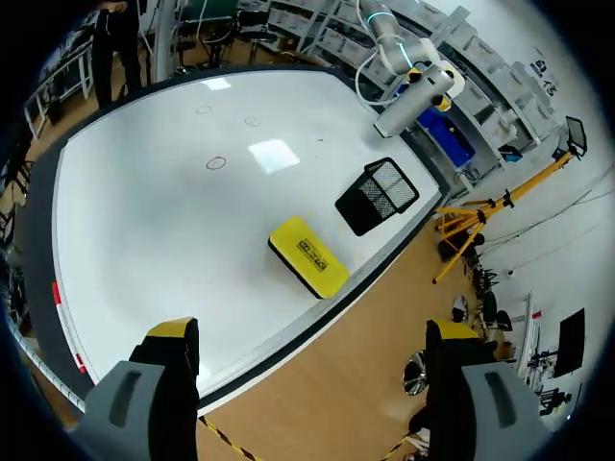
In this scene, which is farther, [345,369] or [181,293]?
[345,369]

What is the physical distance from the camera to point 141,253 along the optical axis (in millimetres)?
191

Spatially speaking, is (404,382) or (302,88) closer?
(302,88)

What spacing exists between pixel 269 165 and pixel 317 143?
0.410ft

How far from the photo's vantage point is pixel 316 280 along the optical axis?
0.24 metres

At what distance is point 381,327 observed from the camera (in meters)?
1.15

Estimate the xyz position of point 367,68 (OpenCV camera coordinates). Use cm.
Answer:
(55.4, -168.3, 147.5)

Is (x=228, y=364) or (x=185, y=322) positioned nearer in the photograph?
(x=185, y=322)

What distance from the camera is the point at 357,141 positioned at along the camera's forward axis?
0.44 m

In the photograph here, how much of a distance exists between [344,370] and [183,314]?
1084 mm

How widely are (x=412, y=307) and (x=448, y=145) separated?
4.421 feet

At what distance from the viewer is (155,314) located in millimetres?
174

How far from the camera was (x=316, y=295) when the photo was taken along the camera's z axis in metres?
0.26

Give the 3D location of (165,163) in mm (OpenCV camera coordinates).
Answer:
(-233, -114, 245)

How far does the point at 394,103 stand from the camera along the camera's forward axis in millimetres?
294

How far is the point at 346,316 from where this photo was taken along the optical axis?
1099 millimetres

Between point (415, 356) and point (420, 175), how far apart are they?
4.295ft

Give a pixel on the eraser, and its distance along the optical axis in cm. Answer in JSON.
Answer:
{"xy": [307, 256], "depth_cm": 25.1}
